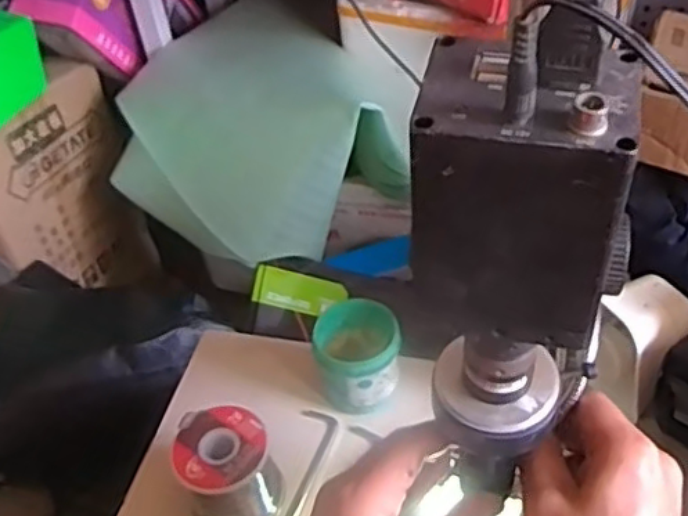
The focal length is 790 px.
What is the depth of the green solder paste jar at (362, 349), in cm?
59.4
